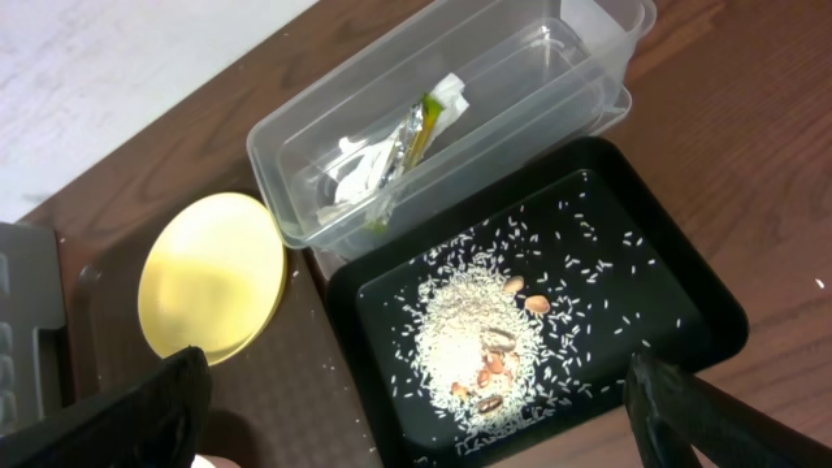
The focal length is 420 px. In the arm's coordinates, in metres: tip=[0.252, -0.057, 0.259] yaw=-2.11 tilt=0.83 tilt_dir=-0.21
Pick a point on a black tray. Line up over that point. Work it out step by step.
Black tray: pixel (692, 325)
Where the gripper would land: (522, 386)
Gap right in the image ≈ 0.123 m
Gap up in the image ≈ 0.043 m
Image right, in the arm's axes = (cos(yaw), sin(yaw)) = (cos(-2.11), sin(-2.11)) = (-0.513, -0.858)
Image up, in the arm's axes = (-sin(yaw), cos(yaw)) = (0.858, -0.513)
Move = gap right · image right + gap up · image up = 0.123 · (-0.513, -0.858) + 0.043 · (0.858, -0.513) = (-0.026, -0.128) m
Target = tip + move = (0.252, -0.057) + (-0.026, -0.128) = (0.226, -0.185) m
Distance to move = √((-0.026)² + (-0.128)²) = 0.131 m
Lined up before the move (within 0.02 m)? 0.131 ≥ 0.02, so no
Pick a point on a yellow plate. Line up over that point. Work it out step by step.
Yellow plate: pixel (215, 267)
Where the gripper would land: (522, 386)
Gap right in the image ≈ -0.317 m
Gap up in the image ≈ 0.118 m
Image right, in the arm's axes = (cos(yaw), sin(yaw)) = (cos(-2.11), sin(-2.11)) = (-0.513, -0.858)
Image up, in the arm's axes = (-sin(yaw), cos(yaw)) = (0.858, -0.513)
Move = gap right · image right + gap up · image up = -0.317 · (-0.513, -0.858) + 0.118 · (0.858, -0.513) = (0.264, 0.211) m
Target = tip + move = (0.252, -0.057) + (0.264, 0.211) = (0.516, 0.154) m
Distance to move = √(0.264² + 0.211²) = 0.338 m
Lined up before the move (within 0.02 m)? 0.338 ≥ 0.02, so no
